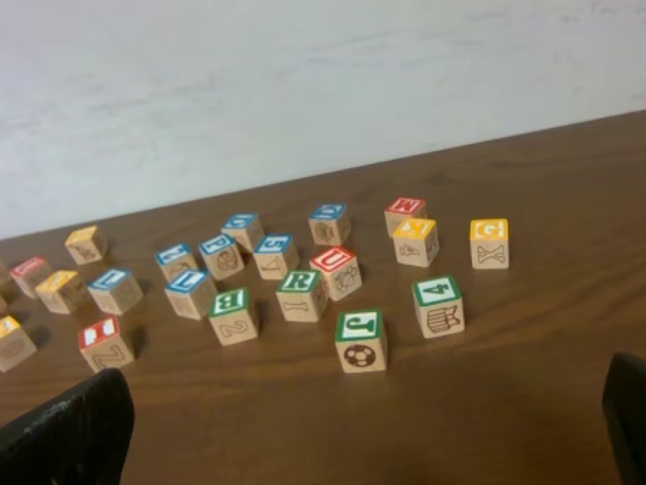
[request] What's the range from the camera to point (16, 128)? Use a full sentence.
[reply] In this image, the depth of point (16, 128) is roughly 60.2 centimeters.
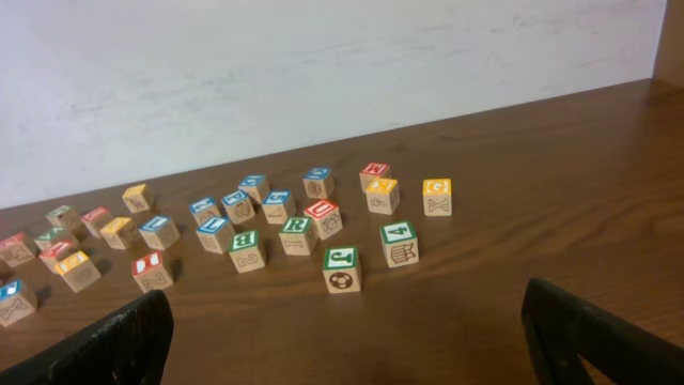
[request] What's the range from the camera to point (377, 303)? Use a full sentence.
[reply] In this image, the depth of point (377, 303) is roughly 30.4 centimeters.
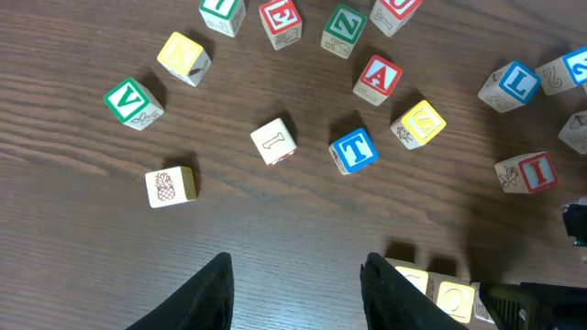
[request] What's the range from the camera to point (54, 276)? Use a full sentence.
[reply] In this image, the depth of point (54, 276) is roughly 26.8 centimeters.
